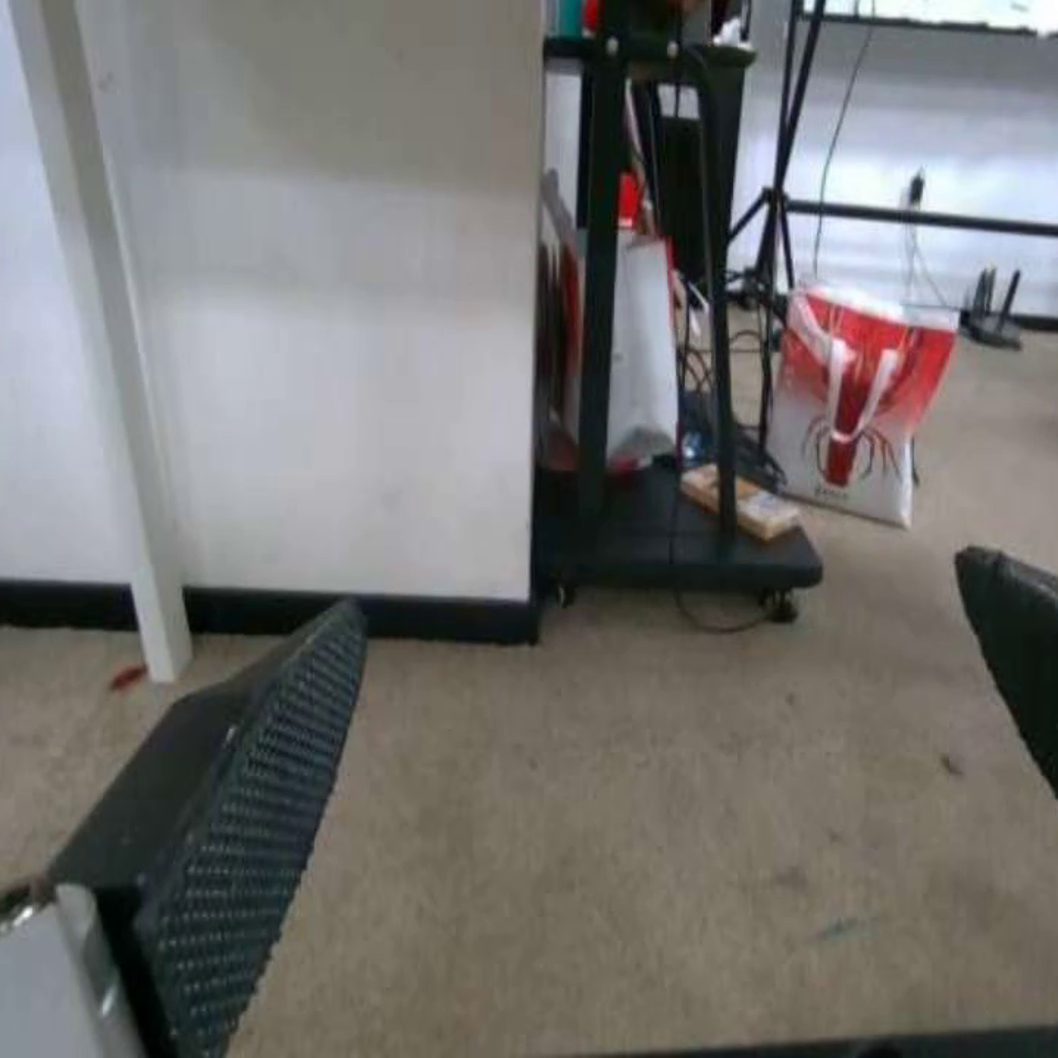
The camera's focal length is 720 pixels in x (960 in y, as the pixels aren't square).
Q1. how wide would u say the red-white bag at (863, 362) is
[m] Number only.
A1. 0.26

Q2. What's the camera's distance to the red-white bag at (863, 362), in m? Number only.
A2. 1.26

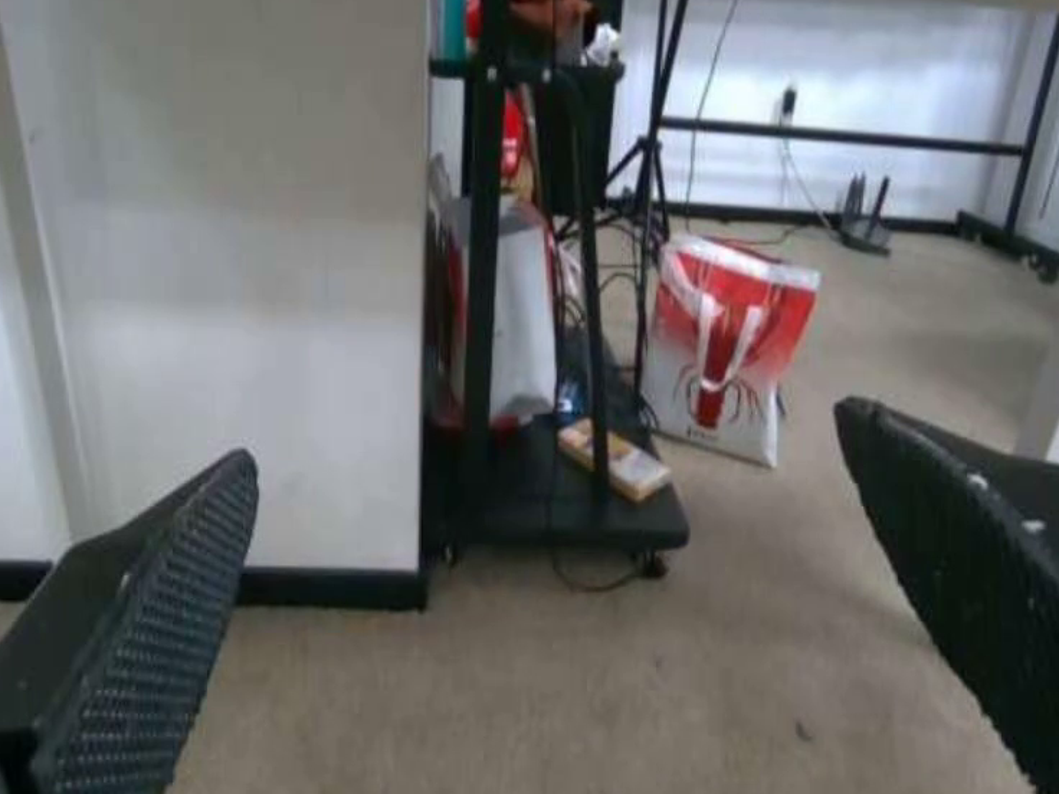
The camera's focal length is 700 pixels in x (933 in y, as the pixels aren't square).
Q3. What's the camera's distance to the red-white bag at (730, 312), in m? Number only.
A3. 1.32

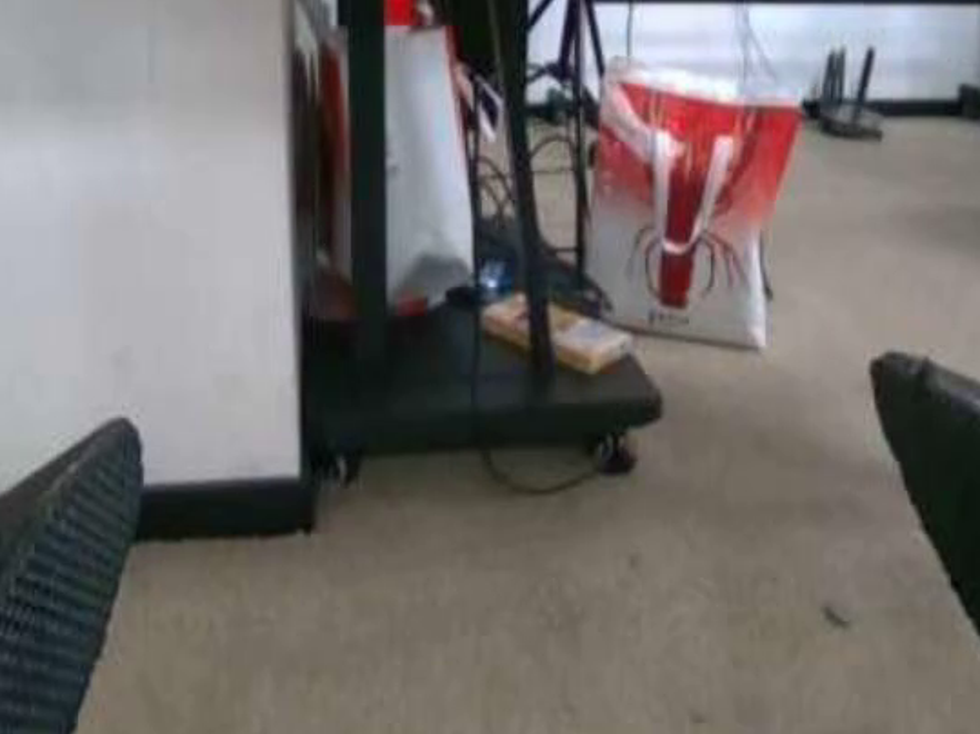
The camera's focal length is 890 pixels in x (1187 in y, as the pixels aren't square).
Q4. What's the camera's distance to the bag at (691, 160), in m? Number only.
A4. 1.30

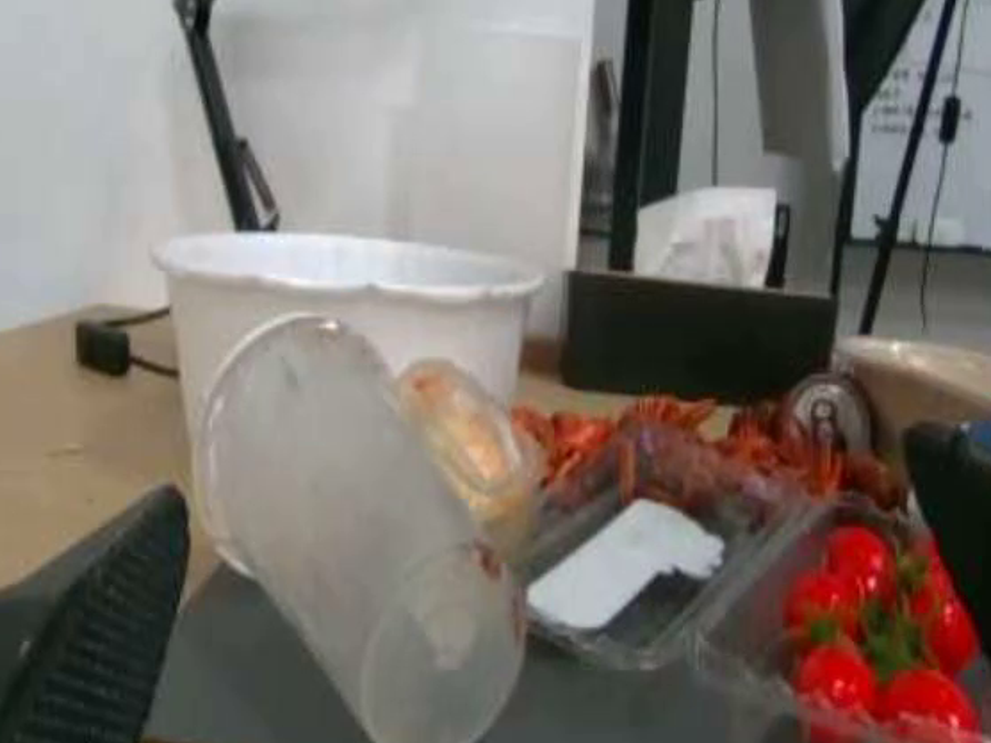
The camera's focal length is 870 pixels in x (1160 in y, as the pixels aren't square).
Q5. What's the camera's distance to the plastic cup at (335, 508), in m? Number only.
A5. 0.27

